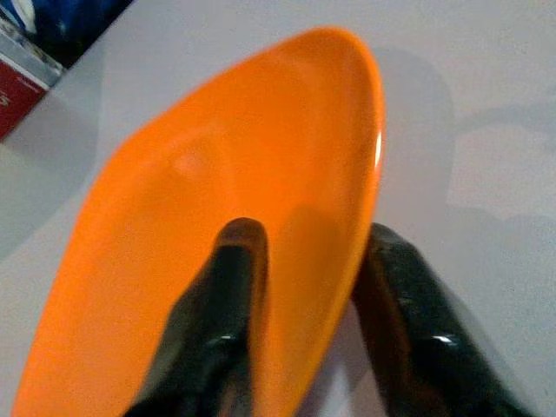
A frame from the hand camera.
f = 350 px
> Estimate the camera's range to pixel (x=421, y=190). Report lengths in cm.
approximately 10.5 cm
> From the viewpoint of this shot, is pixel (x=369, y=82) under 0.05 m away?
no
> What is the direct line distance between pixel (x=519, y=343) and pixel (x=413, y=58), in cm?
approximately 9.7 cm
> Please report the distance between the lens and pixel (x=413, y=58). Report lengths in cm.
approximately 12.7 cm
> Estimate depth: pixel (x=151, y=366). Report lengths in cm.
approximately 6.0 cm
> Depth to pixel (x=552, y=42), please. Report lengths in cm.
approximately 10.6 cm
